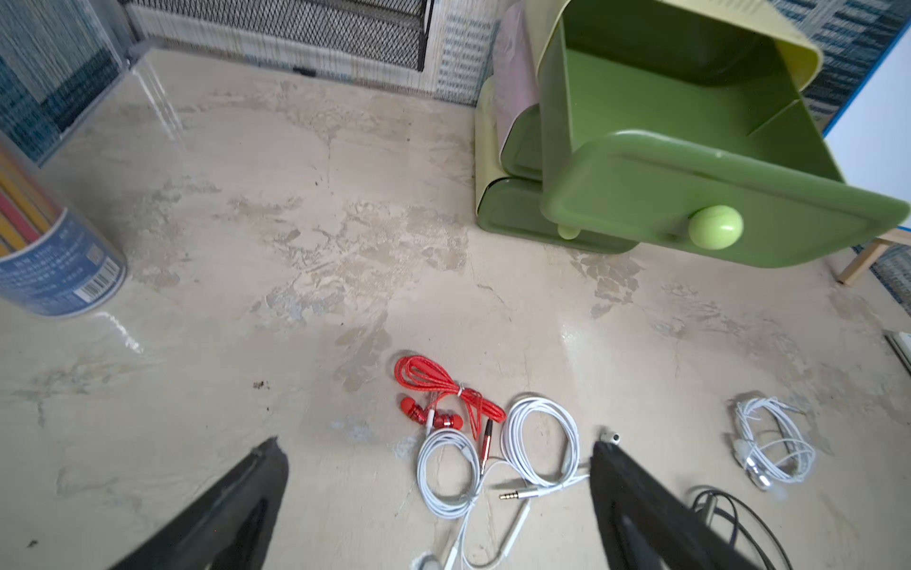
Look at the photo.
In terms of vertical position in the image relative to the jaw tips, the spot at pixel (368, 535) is further down.
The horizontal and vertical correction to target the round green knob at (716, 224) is 15.3 cm right and 3.3 cm up.
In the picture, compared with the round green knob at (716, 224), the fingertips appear lower.
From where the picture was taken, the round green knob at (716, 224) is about 17.5 cm away.
